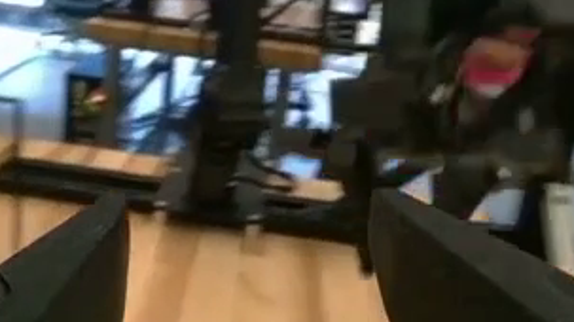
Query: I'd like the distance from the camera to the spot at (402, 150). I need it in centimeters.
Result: 40.8 centimeters, roughly.
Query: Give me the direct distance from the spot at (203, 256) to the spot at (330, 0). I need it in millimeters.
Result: ~1635 millimeters
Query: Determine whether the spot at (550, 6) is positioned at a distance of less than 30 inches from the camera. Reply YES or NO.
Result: YES
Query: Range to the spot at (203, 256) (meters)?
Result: Maybe 0.652 meters.
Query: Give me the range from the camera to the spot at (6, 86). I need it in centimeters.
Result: It's 347.5 centimeters away.
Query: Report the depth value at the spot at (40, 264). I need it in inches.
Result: Looks like 2.9 inches.
